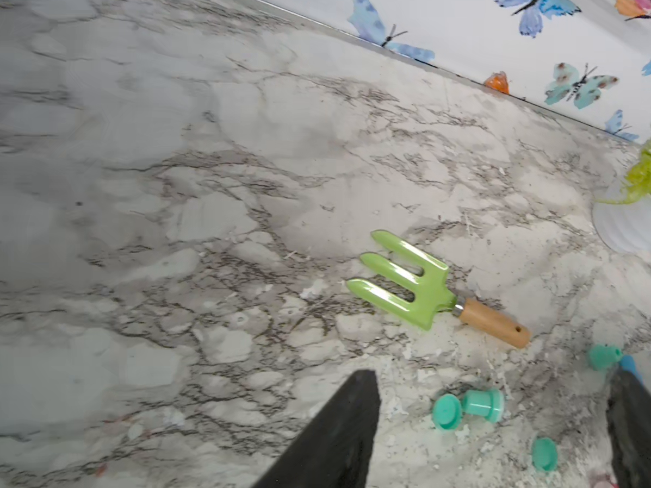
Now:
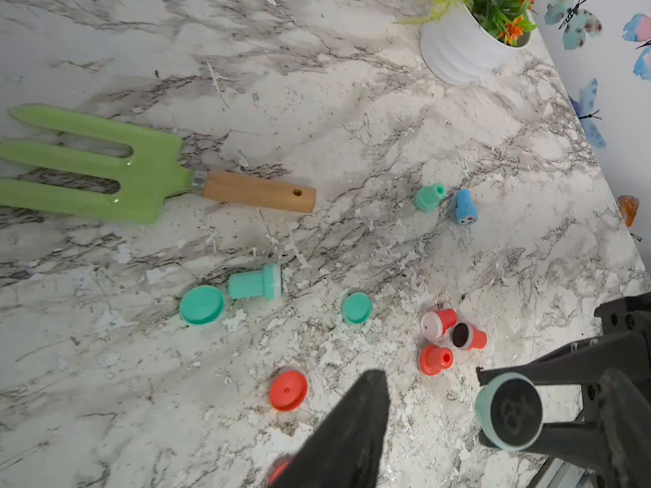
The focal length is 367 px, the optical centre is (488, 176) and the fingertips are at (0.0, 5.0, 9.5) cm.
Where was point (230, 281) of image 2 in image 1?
[467, 396]
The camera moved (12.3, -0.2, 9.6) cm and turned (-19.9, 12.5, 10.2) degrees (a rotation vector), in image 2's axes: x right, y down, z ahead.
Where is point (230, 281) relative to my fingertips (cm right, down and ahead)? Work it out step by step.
Match in image 1: (467, 396)
Lens distortion: small
Corrected for the turn = (467, 396) rotated by (19.9, -12.5, -10.2) degrees = (417, 258)
Parallax in x = 417 − 230 = 187 px
Pixels from centre = 417 − 488 = -71 px
Depth = (focal length × move right − pixels from centre × move ahead) ÷ parallax = (367 × 12.3 − (-71) × 9.6) ÷ 187 = (4514.1 − (-681.6)) ÷ 187 = 5195.7 ÷ 187 = 27.8 cm
Right of the camera ≈ -19.6 cm
Down from the camera ≈ 7.4 cm
Offset = (right, down, depth) − fingertips = (-19.6, 7.4, 27.8) − (0.0, 5.0, 9.5) = (-19.6, 2.4, 18.3) cm
Between the fingers? no
